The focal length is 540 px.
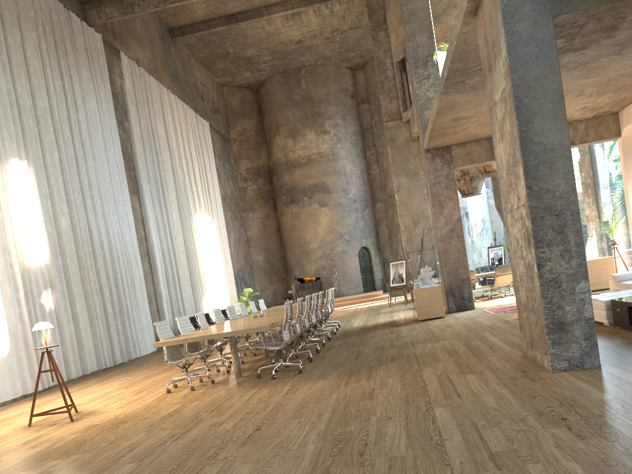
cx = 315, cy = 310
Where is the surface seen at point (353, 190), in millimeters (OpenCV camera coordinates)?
(1873, -5917, 26759)

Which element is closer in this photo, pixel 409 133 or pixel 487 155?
pixel 487 155

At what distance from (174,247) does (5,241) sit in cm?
758

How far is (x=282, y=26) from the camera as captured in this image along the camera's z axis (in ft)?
71.2

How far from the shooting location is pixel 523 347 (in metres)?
6.21

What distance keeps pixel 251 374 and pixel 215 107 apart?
20.2 m

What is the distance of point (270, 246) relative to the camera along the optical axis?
2788 cm

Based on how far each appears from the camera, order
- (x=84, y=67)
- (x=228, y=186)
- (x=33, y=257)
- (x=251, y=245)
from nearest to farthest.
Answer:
(x=33, y=257) → (x=84, y=67) → (x=228, y=186) → (x=251, y=245)

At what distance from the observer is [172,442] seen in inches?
192

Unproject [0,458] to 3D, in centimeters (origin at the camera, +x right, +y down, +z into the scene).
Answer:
(-313, 147, 537)

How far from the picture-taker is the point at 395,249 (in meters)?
27.5

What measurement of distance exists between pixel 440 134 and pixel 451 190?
1.61 m

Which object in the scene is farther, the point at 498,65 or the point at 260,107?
the point at 260,107

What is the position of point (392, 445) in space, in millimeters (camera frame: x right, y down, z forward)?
(539, 947, 3804)

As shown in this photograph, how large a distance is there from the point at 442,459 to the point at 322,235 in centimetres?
2358

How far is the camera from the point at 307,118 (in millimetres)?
26192

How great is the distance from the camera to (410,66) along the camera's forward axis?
41.6 ft

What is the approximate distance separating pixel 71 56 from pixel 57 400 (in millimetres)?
8683

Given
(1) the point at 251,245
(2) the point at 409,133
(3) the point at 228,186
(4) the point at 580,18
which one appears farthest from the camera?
(1) the point at 251,245

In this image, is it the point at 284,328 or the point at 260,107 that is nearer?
the point at 284,328

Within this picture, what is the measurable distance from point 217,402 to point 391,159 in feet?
49.6

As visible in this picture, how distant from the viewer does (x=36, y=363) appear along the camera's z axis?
390 inches

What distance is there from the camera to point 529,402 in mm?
4322
